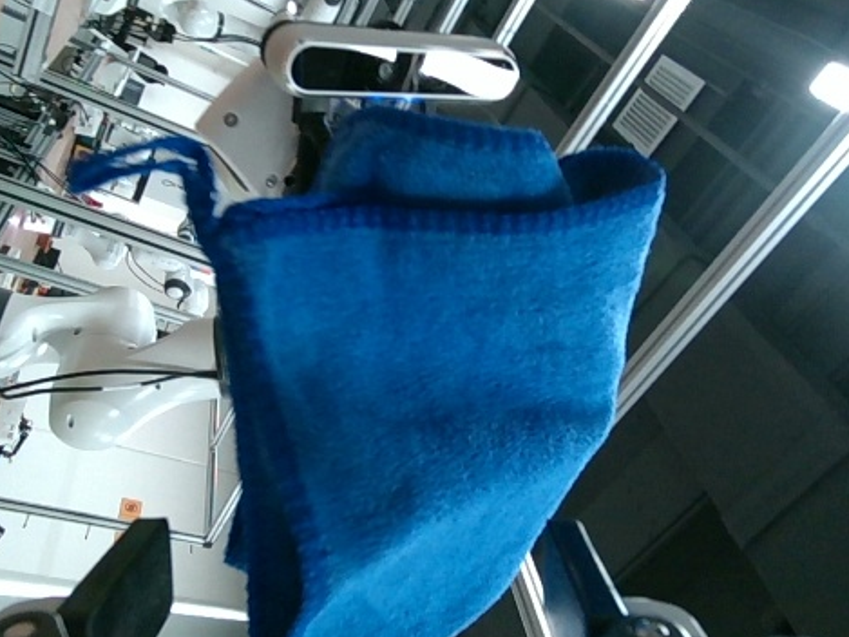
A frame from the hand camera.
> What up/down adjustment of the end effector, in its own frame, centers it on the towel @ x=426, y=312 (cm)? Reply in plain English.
The up/down move of the end effector in its own frame that lines it up with the towel @ x=426, y=312 is 5.9 centimetres up.
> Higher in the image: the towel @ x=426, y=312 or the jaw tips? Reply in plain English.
In the image, the towel @ x=426, y=312 appears higher than the jaw tips.
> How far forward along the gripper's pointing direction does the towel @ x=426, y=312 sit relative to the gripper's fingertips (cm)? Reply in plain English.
For the fingertips to be even with the towel @ x=426, y=312, the arm must advance 1.1 centimetres.
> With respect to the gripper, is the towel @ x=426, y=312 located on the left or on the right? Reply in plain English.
To center on the towel @ x=426, y=312, the arm must translate right.
